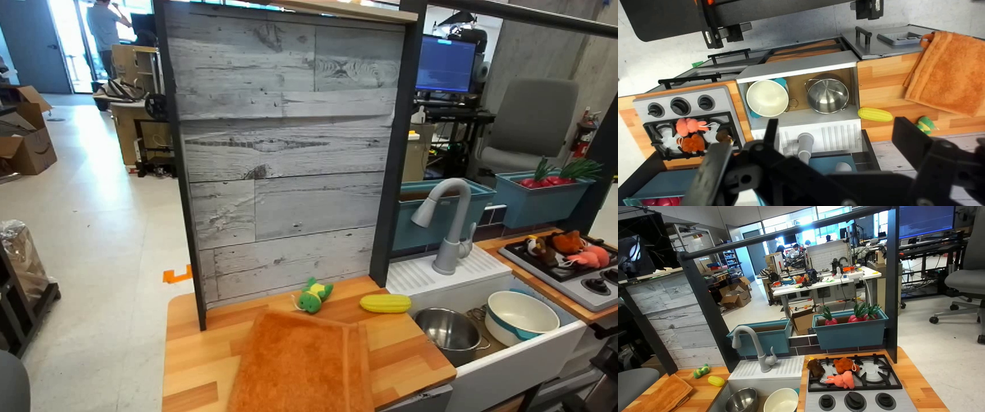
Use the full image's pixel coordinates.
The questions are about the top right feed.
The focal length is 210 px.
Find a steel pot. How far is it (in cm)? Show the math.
Position in the image: (828, 95)
Endpoints: (807, 96), (848, 90)
Apparent span = sqrt((848 - 807)^2 + (96 - 90)^2) = 41 px
Actual span ≈ 12.0 cm
Depth = focal length * actual span / apparent span = 210 * 12.0 / 41 = 61.5 cm
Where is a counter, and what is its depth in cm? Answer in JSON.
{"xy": [880, 75], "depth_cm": 53.6}
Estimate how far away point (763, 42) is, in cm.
109.7
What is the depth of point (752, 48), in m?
1.112
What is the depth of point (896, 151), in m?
0.574
